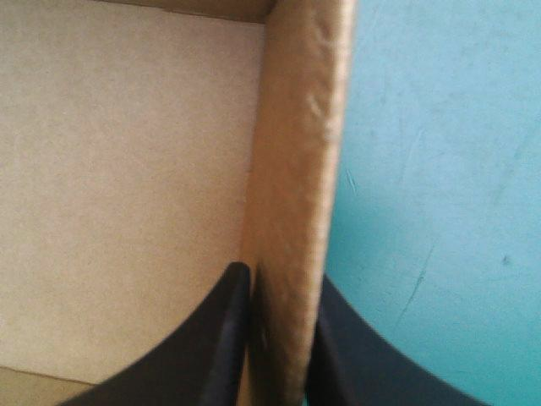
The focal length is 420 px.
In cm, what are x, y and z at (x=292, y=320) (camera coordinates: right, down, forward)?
(0.5, 2.9, 8.9)

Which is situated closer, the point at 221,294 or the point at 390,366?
the point at 390,366

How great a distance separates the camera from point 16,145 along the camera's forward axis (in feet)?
0.626

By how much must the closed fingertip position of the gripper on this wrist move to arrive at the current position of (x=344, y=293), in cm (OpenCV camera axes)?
(3.3, 1.8, 6.9)

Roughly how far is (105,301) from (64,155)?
0.229ft

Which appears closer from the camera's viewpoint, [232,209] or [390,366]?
[390,366]

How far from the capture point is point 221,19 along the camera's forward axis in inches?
6.99

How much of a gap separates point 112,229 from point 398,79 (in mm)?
143

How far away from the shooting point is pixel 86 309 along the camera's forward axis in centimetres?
19.7

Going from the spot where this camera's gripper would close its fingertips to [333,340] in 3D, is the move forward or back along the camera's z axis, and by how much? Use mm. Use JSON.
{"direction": "back", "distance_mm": 43}

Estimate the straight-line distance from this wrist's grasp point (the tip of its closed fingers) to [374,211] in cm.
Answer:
8.1

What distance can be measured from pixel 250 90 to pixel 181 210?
0.202 ft

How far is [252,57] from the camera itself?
0.581ft

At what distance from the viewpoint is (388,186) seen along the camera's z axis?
184mm

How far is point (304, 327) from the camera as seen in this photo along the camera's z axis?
0.285 ft

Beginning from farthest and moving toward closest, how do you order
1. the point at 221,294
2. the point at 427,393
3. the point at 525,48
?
1. the point at 525,48
2. the point at 221,294
3. the point at 427,393

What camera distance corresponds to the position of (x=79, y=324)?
198mm

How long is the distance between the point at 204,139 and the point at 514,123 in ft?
0.434

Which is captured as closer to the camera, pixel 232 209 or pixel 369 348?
pixel 369 348

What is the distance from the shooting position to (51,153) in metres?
0.190

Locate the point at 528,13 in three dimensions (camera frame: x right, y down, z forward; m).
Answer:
(0.107, -0.070, 0.174)

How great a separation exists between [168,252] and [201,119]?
62 millimetres

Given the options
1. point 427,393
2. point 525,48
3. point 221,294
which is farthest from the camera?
point 525,48

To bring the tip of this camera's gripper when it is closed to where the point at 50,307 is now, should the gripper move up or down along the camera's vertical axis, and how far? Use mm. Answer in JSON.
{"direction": "down", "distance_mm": 26}

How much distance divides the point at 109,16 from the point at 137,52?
0.75 inches

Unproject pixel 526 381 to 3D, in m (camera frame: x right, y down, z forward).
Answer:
(0.115, 0.089, 0.188)

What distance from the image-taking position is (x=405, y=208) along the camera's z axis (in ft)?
0.606
